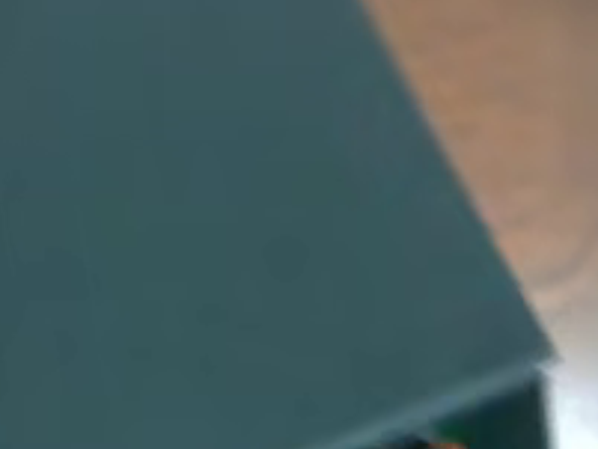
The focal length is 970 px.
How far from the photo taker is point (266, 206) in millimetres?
290

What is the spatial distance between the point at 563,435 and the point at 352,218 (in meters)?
0.233

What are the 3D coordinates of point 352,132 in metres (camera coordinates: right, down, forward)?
(0.017, -0.031, 0.330)

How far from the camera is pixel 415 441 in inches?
11.43

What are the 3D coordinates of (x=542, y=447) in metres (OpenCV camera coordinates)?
(0.078, 0.073, 0.337)

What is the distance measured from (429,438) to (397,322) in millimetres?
35

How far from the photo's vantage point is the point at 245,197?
288 mm

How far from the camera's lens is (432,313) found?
0.310 m

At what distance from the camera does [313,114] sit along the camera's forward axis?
32.3 cm

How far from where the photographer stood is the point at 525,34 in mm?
477

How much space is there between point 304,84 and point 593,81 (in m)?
0.242

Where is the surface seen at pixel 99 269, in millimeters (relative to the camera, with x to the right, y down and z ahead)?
(-52, 11, 246)

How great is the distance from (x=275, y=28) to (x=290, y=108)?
34mm

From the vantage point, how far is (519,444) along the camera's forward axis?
34.0 centimetres

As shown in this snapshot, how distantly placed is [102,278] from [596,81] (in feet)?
1.155

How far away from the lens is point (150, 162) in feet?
0.895

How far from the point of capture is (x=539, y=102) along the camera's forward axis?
484mm
